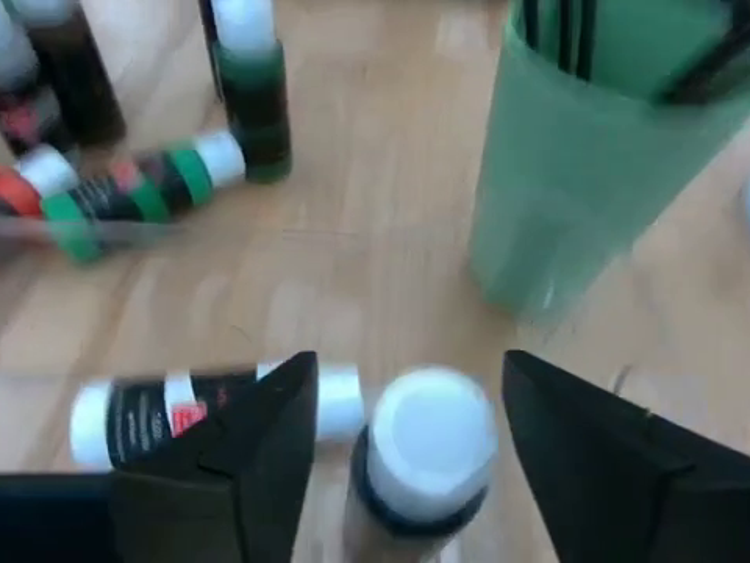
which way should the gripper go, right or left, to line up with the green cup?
Right
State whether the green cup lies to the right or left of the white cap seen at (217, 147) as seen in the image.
Right
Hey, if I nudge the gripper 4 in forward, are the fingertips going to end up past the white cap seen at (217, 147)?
No
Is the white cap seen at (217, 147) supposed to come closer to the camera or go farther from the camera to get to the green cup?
Closer
